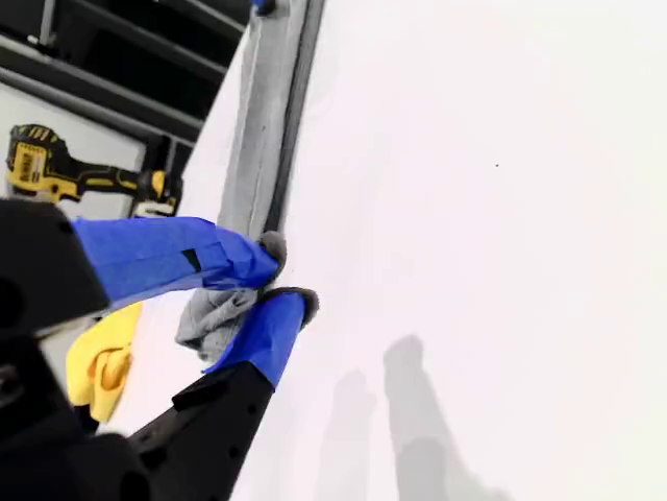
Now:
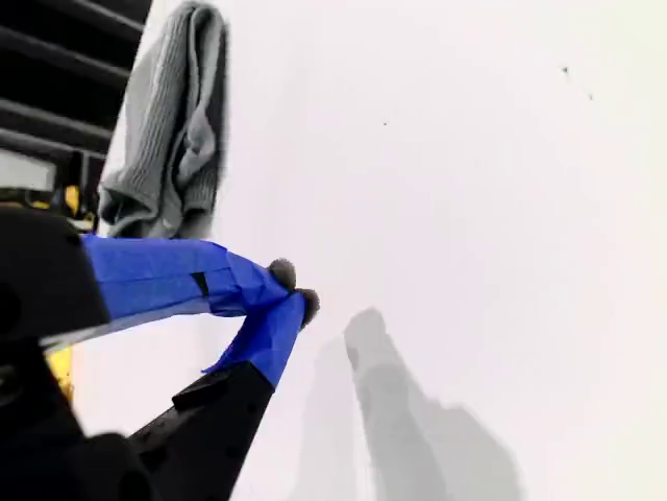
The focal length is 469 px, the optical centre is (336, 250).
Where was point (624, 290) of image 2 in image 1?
out of view
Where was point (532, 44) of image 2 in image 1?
out of view
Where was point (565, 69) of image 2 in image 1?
out of view
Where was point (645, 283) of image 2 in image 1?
out of view
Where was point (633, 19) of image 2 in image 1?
out of view
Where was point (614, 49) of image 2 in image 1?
out of view
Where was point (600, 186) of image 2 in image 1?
out of view
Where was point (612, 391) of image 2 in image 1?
out of view
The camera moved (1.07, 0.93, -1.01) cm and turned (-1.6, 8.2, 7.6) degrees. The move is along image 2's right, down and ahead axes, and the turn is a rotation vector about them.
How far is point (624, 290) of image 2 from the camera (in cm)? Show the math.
In image 1: out of view, so can't triangulate
Estimated depth ≈ 9.6 cm
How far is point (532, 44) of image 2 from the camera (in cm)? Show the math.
In image 1: out of view, so can't triangulate
Estimated depth ≈ 12.3 cm
